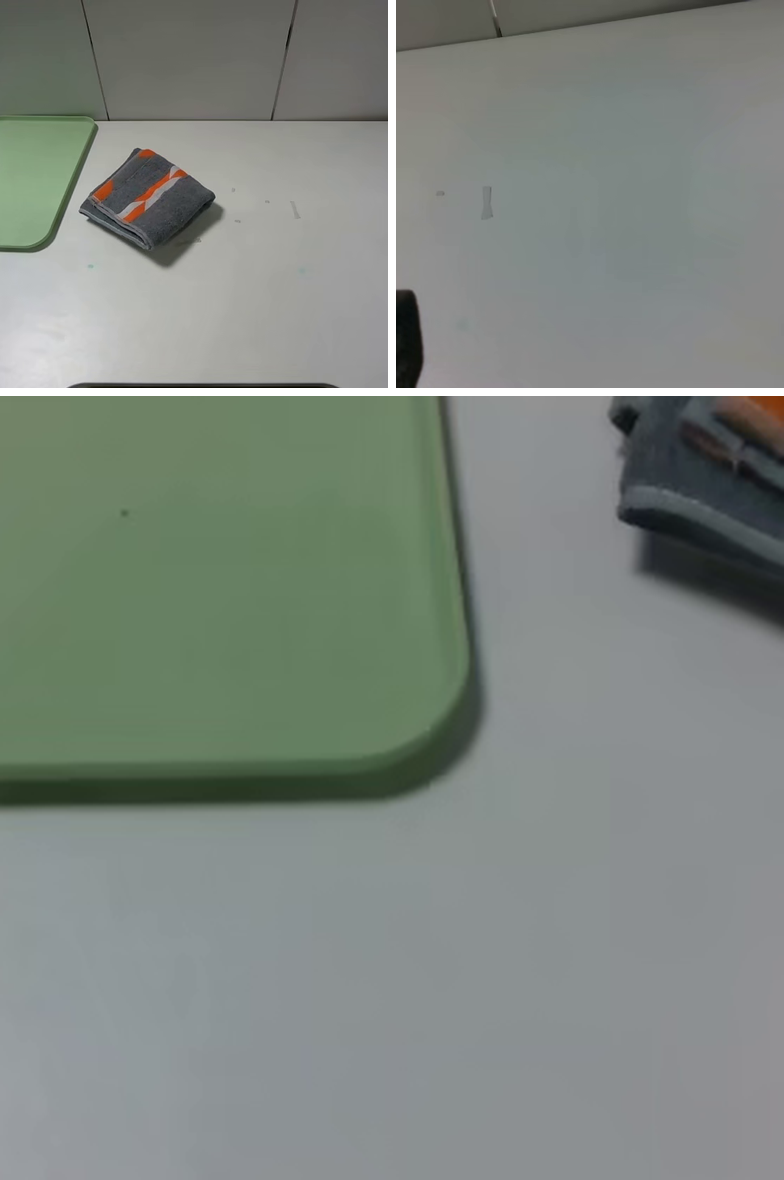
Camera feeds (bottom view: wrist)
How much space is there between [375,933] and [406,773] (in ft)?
0.144

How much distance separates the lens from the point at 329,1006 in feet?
1.238

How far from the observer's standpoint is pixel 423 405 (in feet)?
1.537

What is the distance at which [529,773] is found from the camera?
415 millimetres

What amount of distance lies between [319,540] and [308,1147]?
0.537 feet

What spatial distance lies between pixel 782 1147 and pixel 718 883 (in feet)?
0.209

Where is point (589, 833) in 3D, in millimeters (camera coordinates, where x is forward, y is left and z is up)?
(408, -46, -11)

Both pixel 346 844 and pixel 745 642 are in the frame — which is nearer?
pixel 346 844

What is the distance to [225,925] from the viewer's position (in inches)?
15.17

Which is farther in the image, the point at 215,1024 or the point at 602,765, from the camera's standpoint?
the point at 602,765

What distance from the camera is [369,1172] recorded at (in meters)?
0.358

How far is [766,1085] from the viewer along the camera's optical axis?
1.243 feet

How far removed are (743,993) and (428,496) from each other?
155mm

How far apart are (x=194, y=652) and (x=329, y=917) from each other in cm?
7.9

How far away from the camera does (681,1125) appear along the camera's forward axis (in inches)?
14.64

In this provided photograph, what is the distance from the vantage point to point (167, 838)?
0.395 metres

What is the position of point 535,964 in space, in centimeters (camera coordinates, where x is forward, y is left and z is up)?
(38.8, -3.2, -4.0)

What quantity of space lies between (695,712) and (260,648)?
4.27 inches

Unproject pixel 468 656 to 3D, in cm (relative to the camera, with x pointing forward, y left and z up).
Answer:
(41.9, -1.8, 3.2)

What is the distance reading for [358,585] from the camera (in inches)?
17.23

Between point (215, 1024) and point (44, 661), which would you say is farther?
point (44, 661)
